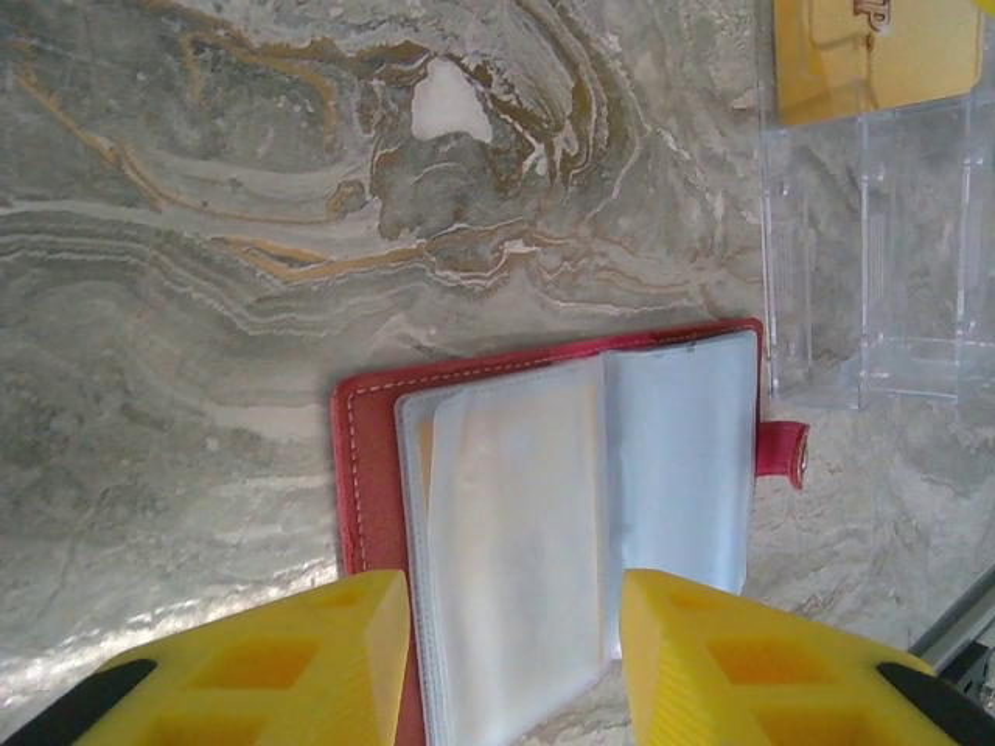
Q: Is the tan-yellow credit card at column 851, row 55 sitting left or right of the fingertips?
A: Aligning the TCP with the tan-yellow credit card at column 851, row 55 requires a shift to the right.
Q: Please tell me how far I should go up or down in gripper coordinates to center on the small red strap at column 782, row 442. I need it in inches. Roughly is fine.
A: The TCP, moving up or down in the gripper's own frame to center on the small red strap at column 782, row 442, needs to go 2 inches down.
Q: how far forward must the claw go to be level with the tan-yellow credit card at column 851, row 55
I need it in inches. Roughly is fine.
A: Moving straight along its axis, the tool tip reaches the level of the tan-yellow credit card at column 851, row 55 after 6 inches.
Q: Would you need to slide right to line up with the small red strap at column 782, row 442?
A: Yep.
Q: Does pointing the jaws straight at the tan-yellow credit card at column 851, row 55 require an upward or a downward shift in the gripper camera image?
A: To line up on the tan-yellow credit card at column 851, row 55, the camera view shows the gripper should go up.
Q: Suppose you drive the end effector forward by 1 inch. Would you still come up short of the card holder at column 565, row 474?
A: Yep.
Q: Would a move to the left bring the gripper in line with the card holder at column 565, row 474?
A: Nope.
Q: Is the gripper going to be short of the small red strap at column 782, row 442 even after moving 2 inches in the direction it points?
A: Yep.
